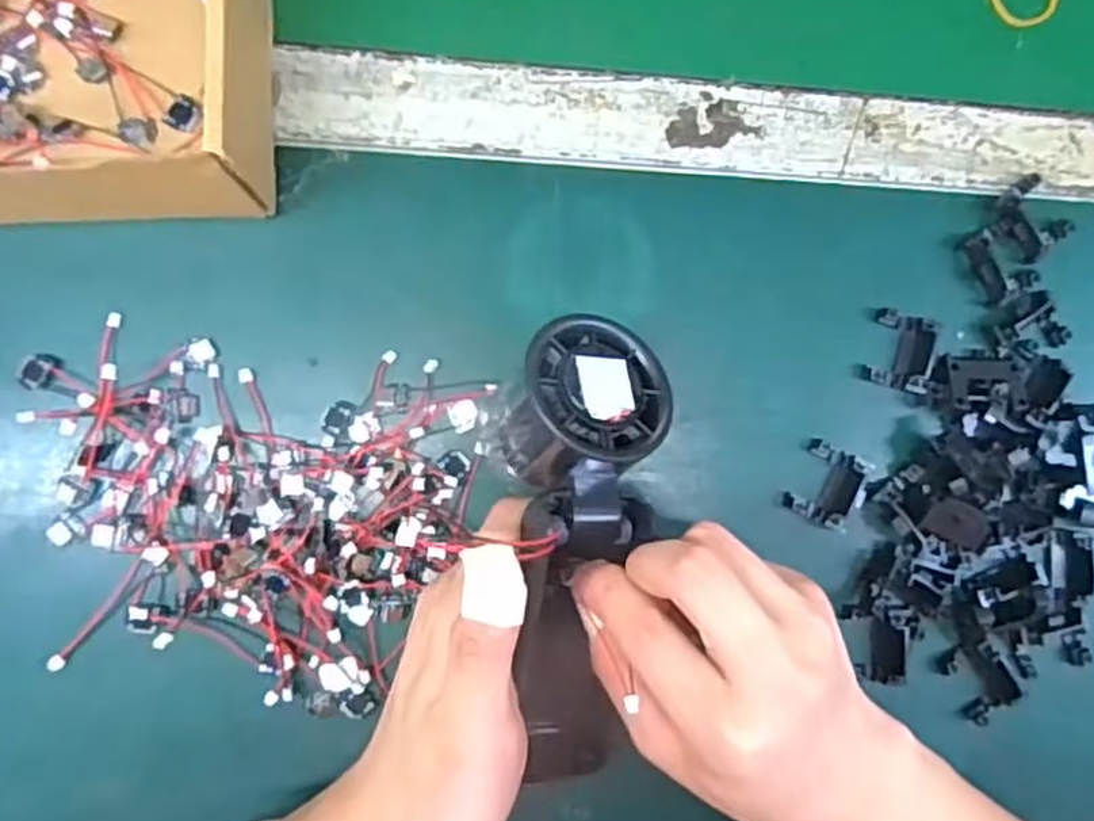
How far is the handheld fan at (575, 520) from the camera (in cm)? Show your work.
Opposite edges: (602, 317), (528, 781)
True span ≈ 16.8 cm
Span in the image = √((602 − 528)² + (781 − 317)²) = 470 px
Focal length ≈ 850 px
Depth = focal length × true span / span in the image = 850 × 16.8 / 470 = 30.4 cm
